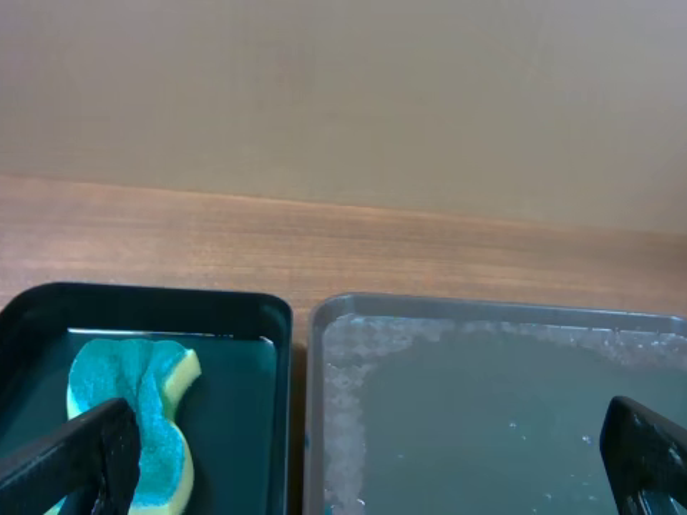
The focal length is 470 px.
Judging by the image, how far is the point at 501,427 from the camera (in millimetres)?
316

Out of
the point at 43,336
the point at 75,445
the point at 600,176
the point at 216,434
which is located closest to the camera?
the point at 75,445

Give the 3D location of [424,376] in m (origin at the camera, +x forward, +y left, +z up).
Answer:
(0.351, -0.062, -0.091)

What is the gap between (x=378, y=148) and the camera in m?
0.58

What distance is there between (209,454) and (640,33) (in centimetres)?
63.6

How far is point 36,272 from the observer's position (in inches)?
16.32

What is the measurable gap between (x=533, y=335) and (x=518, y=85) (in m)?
0.32

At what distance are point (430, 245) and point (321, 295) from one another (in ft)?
0.57

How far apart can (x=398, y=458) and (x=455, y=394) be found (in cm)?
7.6

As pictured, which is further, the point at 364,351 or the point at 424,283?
the point at 424,283

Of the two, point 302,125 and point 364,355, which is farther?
point 302,125

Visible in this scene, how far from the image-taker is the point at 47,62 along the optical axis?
50.8 cm

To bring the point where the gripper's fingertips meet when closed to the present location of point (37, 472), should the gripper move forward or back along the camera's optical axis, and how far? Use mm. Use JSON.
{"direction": "back", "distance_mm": 25}

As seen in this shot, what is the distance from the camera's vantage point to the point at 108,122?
545mm

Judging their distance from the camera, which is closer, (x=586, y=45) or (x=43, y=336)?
(x=43, y=336)

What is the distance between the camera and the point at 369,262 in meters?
0.50

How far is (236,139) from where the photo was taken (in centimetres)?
56.6

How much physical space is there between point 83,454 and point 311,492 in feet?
0.67

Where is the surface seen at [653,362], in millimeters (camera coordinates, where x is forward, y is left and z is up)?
(398, -278, -95)

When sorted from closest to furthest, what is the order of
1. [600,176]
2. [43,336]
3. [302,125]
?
[43,336] → [302,125] → [600,176]

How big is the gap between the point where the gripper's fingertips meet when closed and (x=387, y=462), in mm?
211

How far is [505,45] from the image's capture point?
52.9cm

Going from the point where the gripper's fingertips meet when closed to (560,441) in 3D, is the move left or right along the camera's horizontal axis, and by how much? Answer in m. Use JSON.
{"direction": "right", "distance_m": 0.145}

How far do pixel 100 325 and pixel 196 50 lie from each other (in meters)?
0.32

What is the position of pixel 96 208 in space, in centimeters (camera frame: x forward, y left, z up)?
(52.8, 27.2, 5.5)

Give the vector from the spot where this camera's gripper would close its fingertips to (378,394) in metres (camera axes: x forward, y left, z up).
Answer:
(0.235, -0.021, -0.064)

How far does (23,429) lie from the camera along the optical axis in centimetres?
27.8
